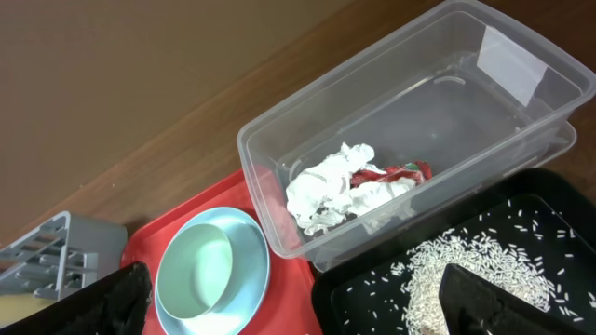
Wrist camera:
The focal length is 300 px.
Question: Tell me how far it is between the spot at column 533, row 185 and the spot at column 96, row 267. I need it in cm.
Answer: 57.3

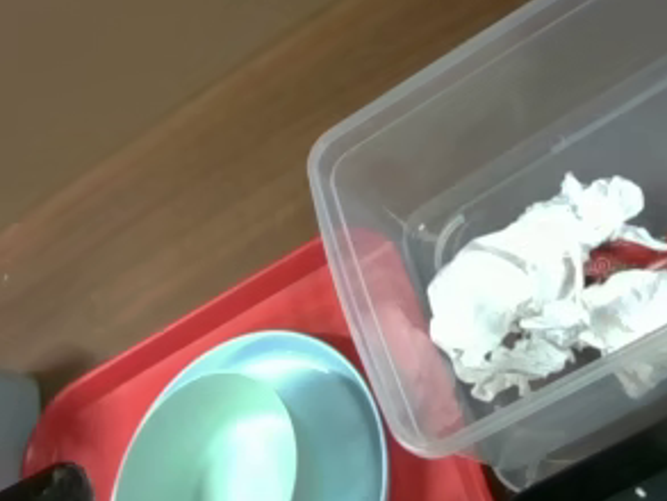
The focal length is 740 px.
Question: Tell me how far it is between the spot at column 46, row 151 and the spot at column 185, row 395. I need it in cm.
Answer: 31.9

